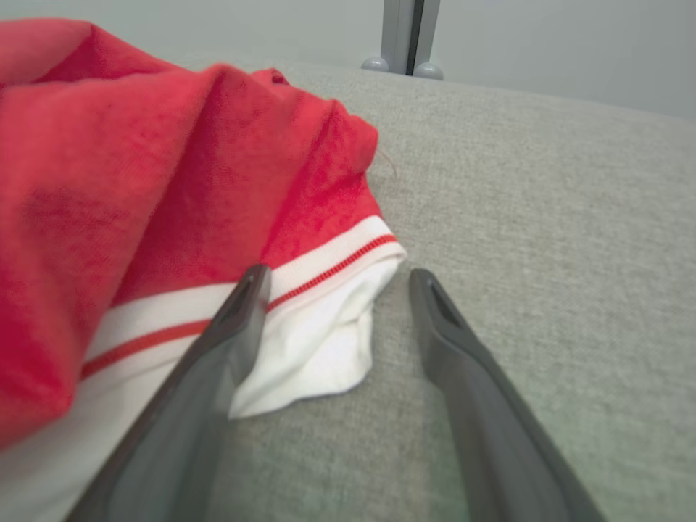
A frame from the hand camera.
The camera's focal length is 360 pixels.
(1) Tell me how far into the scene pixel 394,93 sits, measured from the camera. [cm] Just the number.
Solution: 18.5
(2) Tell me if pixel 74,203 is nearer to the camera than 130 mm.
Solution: yes
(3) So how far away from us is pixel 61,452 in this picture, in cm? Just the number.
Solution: 7.5
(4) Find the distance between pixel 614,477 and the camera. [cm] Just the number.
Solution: 7.6
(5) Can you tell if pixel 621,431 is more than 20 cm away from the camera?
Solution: no
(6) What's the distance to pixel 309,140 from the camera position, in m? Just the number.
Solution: 0.103
